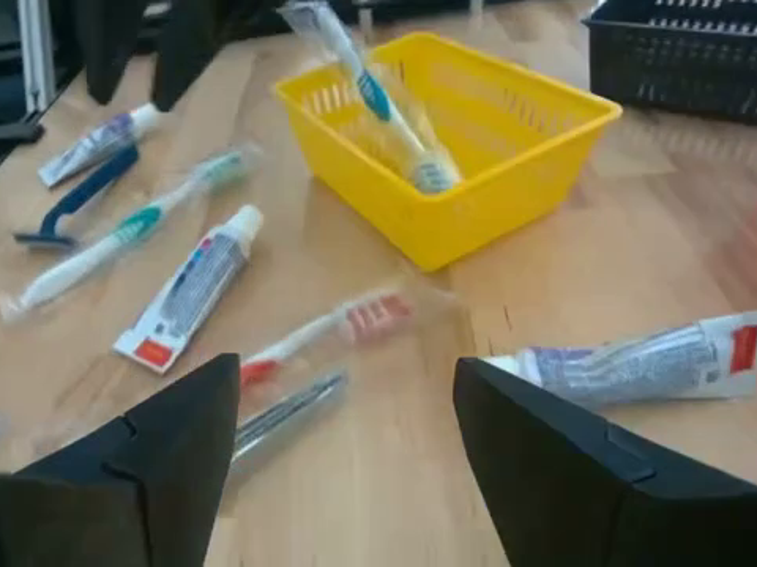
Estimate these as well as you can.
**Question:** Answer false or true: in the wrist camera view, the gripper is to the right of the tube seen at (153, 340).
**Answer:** true

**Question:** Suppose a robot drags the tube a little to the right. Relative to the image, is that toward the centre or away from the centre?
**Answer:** toward the centre

